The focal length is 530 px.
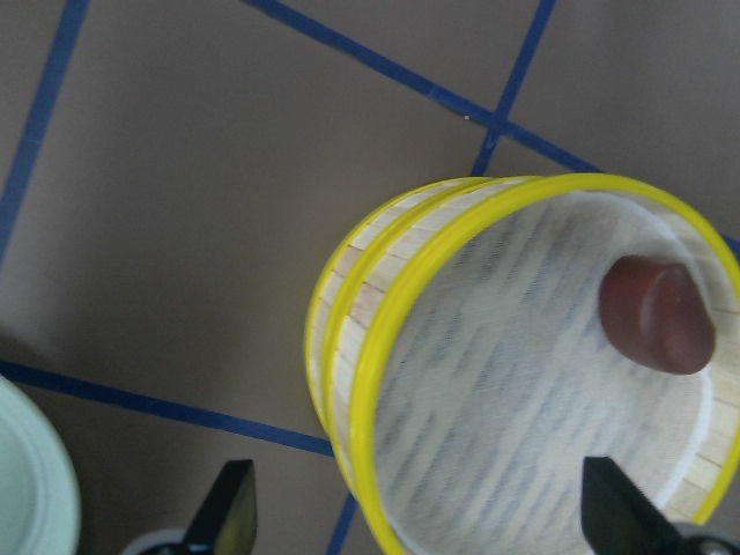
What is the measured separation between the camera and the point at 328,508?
355 mm

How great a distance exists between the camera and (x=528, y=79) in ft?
1.161

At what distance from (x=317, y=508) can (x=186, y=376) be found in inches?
4.92

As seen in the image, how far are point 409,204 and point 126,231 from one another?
0.515 feet

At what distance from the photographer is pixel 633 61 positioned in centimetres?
37.7

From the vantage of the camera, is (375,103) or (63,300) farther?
(375,103)

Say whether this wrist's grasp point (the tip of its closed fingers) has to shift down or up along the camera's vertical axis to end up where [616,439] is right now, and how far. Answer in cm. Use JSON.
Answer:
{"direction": "down", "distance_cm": 3.5}

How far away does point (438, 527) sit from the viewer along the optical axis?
0.906ft

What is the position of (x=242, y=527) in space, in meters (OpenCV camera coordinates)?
(-0.033, 0.062, 0.132)

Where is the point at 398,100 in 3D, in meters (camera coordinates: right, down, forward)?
(0.014, -0.109, 0.329)

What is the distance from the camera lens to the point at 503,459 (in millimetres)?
285

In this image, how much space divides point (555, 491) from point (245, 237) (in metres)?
0.227

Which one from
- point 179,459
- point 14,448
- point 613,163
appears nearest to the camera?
point 14,448

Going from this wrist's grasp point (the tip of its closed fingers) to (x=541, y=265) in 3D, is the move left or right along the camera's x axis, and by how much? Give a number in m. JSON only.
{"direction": "right", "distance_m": 0.074}

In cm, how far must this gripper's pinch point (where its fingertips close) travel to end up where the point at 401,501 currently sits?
12.0

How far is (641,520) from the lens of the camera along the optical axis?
11.4 centimetres

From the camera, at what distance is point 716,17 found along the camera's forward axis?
1.293 feet

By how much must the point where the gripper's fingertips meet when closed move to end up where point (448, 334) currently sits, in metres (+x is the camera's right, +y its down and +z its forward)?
(0.024, -0.030, 0.103)

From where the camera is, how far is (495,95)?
1.142ft

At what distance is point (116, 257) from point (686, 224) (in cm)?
29.8

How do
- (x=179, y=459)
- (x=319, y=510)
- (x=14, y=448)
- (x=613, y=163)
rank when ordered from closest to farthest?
(x=14, y=448)
(x=179, y=459)
(x=319, y=510)
(x=613, y=163)

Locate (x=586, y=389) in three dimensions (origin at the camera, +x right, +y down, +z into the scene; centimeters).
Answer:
(11.7, 6.2, 29.5)

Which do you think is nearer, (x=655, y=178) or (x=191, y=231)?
(x=191, y=231)

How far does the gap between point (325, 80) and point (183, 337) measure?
17.1cm

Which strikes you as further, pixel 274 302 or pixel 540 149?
pixel 540 149

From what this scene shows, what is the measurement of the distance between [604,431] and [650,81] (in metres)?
0.252

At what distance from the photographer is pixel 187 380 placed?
315mm
